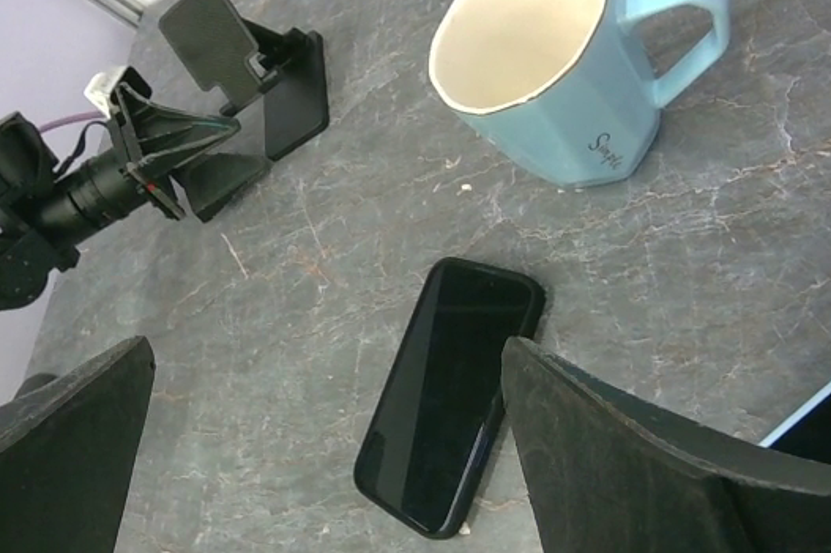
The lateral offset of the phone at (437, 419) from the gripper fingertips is 6.0 centimeters right.
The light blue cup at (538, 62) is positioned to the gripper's right.
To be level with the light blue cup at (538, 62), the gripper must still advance 16.4 centimeters.
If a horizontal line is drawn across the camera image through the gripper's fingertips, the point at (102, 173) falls above it.
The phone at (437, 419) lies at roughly 34.4 centimeters from the camera.
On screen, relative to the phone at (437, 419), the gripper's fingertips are higher.
